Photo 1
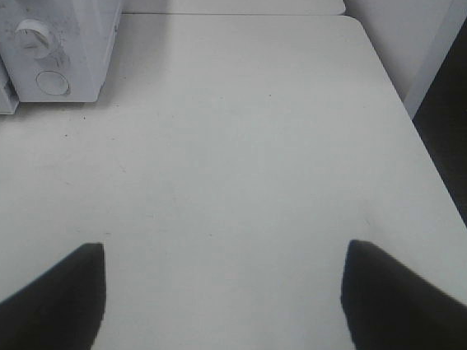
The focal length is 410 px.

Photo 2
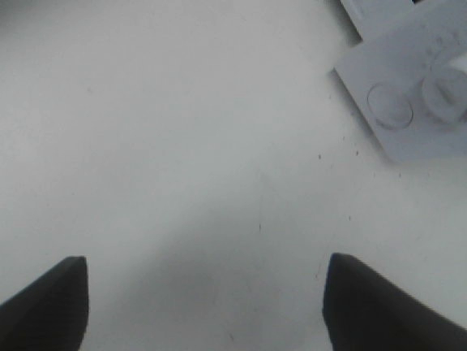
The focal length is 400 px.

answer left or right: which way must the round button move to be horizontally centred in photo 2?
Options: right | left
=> left
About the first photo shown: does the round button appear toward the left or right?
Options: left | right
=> left
